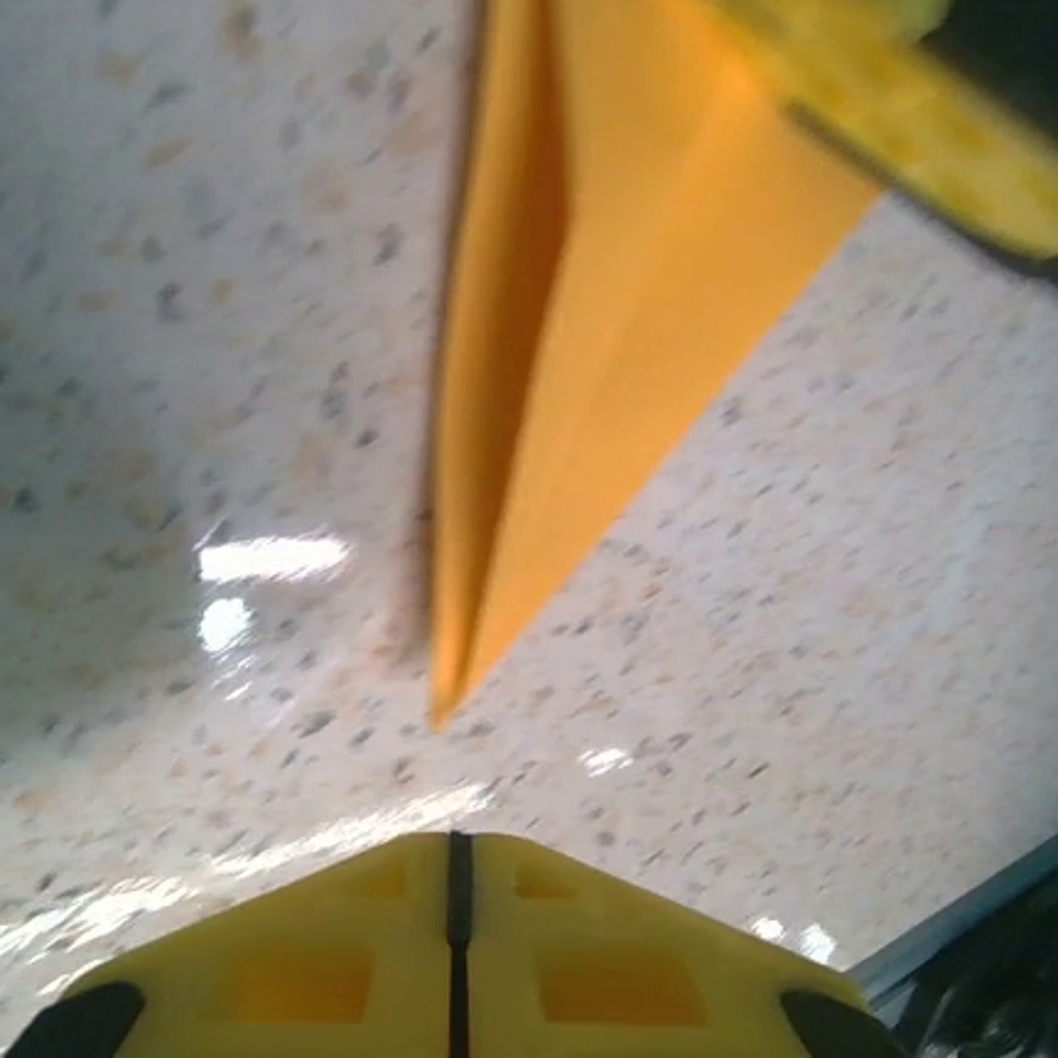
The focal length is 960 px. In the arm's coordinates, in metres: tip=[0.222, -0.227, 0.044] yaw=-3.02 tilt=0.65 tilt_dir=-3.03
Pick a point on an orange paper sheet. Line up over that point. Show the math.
Orange paper sheet: pixel (651, 212)
Going straight down, the gripper lands at: (290, 706)
Offset right in the image ≈ 0.053 m
Offset up in the image ≈ 0.054 m
Image right, in the arm's axes = (cos(yaw), sin(yaw)) = (cos(-3.02), sin(-3.02)) = (-0.993, -0.121)
Image up, in the arm's axes = (-sin(yaw), cos(yaw)) = (0.121, -0.993)
Move = offset right * image right + offset up * image up = 0.053 * (-0.993, -0.121) + 0.054 * (0.121, -0.993) = (-0.046, -0.060) m
New position = tip + move = (0.222, -0.227) + (-0.046, -0.060) = (0.176, -0.287) m
Length of the move = sqrt((-0.046)^2 + (-0.060)^2) = 0.076 m
Lined up already (within 0.02 m)? 0.076 >= 0.02, so no
